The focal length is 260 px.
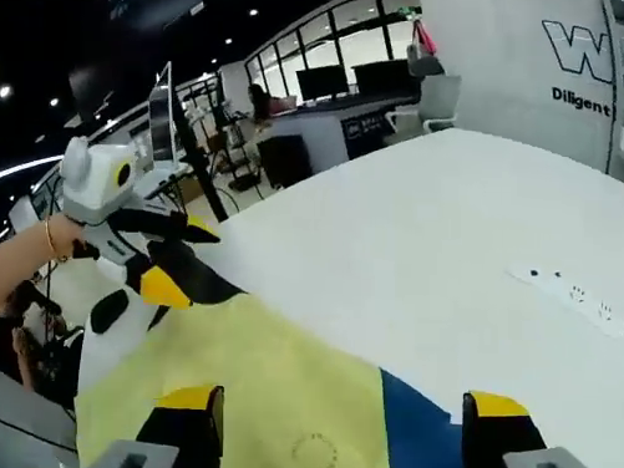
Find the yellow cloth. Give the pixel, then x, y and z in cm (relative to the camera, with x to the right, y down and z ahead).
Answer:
(260, 397), at (-4.6, 13.2, 18.3)

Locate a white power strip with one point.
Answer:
(597, 316)

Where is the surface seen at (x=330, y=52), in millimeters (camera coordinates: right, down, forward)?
(215, -3048, 3610)

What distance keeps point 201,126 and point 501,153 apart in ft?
15.08

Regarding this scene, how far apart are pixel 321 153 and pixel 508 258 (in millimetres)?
2128

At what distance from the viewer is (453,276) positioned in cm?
24.4

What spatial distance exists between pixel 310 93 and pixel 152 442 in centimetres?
286.3

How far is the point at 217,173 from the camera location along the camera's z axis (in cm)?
429.7

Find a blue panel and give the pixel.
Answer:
[422, 459]

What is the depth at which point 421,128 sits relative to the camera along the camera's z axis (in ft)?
6.15

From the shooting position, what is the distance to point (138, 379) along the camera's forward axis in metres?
0.23

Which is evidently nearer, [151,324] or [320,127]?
[151,324]

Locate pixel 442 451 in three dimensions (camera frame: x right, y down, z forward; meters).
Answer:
(0.081, 0.136, 0.108)

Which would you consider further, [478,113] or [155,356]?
[478,113]

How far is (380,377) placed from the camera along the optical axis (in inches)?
6.82

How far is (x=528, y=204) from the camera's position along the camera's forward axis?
0.32 metres

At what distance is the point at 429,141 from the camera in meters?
0.68

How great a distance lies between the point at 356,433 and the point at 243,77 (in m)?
6.70

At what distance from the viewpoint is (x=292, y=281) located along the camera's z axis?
30.5 centimetres
